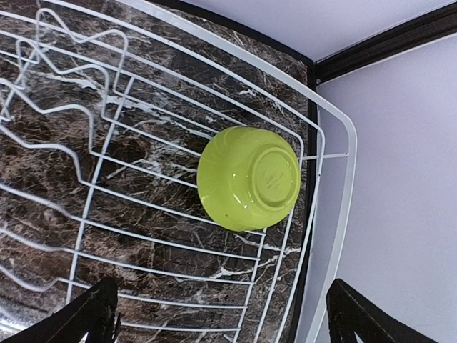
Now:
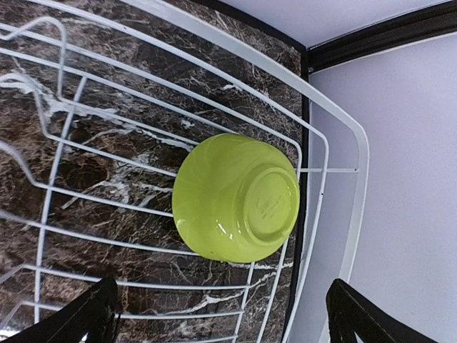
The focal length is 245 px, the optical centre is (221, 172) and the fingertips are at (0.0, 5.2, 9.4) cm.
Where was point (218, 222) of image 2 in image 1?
[233, 192]
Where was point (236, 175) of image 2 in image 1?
[246, 154]
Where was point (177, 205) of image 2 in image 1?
[201, 180]
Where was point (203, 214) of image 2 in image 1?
[221, 186]
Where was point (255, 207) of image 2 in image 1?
[261, 177]
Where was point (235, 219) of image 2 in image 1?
[247, 189]
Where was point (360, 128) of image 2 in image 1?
[348, 120]
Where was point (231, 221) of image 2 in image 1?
[243, 191]
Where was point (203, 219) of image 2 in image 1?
[221, 190]
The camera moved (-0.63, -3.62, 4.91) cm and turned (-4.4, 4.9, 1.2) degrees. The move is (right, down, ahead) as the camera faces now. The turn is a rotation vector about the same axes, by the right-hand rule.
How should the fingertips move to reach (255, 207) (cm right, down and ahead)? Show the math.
In image 1: (261, 177)
Lens distortion: small
Corrected for the turn = (261, 177) rotated by (4.4, -4.9, -1.2) degrees = (240, 158)
Disparity in y = 158 - 207 = -49 px
Pixels from centre = 158 - 172 = -14 px
Depth = (focal length × move down - pixels from centre × move ahead) / disparity = (245 × (-3.62) - (-14) × 4.91) / (-49) = (-886.9 - (-68.74)) / (-49) = -818.16 / (-49) = 16.7 cm
Right of the camera = (x - centre x) × depth / focal length = (255 - 221) × 16.7 / 245 = 2.3 cm
Down from the camera = (y - centre y) × depth / focal length = (207 - 172) × 16.7 / 245 = 2.4 cm
From the fingertips = (right, down, depth) - fingertips = (2.3, 2.4, 16.7) - (0.0, 5.2, 9.4) = (2.3, -2.8, 7.3) cm
Between the fingers? no
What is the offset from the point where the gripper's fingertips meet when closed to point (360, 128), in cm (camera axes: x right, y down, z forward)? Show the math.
In image 1: (348, 120)
Lens distortion: significant, but it mostly cancels in the depth
Corrected for the turn = (348, 120) rotated by (4.4, -4.9, -1.2) degrees = (323, 100)
Disparity in x = 323 - 360 = -37 px
Pixels from centre = 323 - 221 = 102 px
Depth = (focal length × move right - pixels from centre × move ahead) / disparity = (245 × (-0.63) - 102 × 4.91) / (-37) = (-154.35 - 500.82) / (-37) = -655.17 / (-37) = 17.7 cm
Right of the camera ≈ 11.3 cm
Down from the camera ≈ -3.6 cm
From the fingertips = (right, down, depth) - fingertips = (11.3, -3.6, 17.7) - (0.0, 5.2, 9.4) = (11.3, -8.8, 8.3) cm
Between the fingers? no
